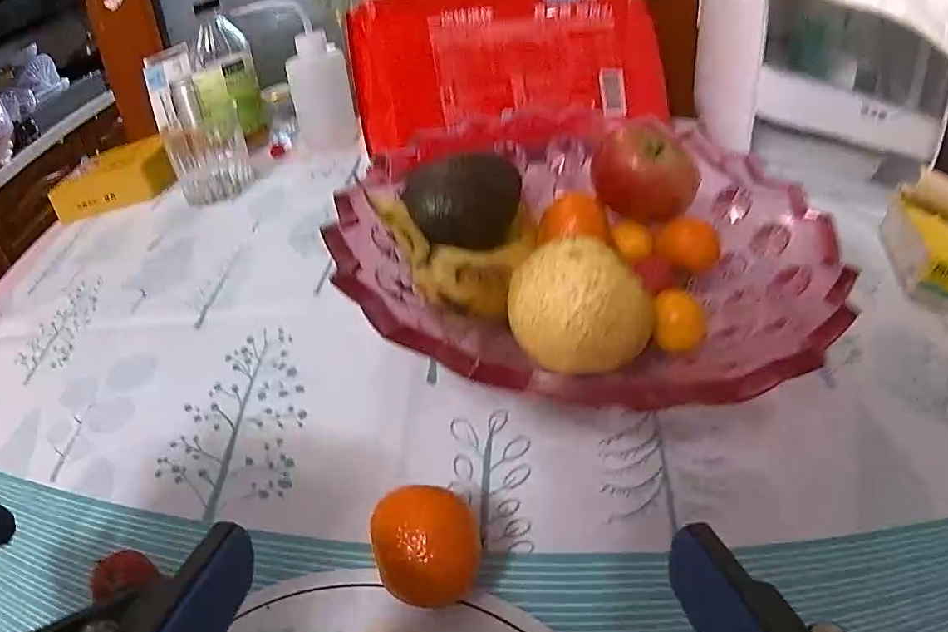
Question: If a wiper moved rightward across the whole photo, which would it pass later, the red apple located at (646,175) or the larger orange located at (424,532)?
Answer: The red apple.

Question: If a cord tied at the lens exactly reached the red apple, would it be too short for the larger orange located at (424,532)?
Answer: No.

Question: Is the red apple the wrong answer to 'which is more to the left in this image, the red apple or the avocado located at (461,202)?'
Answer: Yes.

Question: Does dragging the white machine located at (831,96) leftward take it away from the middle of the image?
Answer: No.

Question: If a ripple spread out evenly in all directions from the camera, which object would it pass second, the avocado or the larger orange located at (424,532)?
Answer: The avocado.

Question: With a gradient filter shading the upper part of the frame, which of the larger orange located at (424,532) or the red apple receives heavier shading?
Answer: The red apple.

